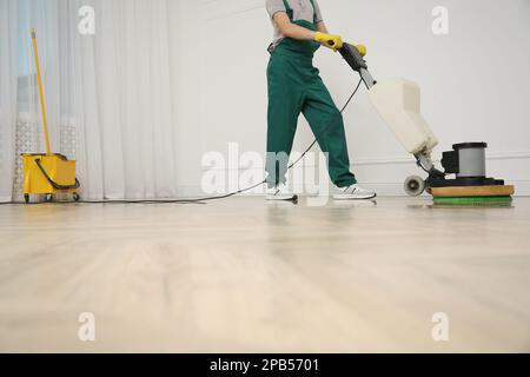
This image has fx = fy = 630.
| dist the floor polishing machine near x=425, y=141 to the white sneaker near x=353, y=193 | 2.0 ft |
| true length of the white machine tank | 1.6 ft |
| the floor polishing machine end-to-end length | 3.8 ft |
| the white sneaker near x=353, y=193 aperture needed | 0.3 ft |
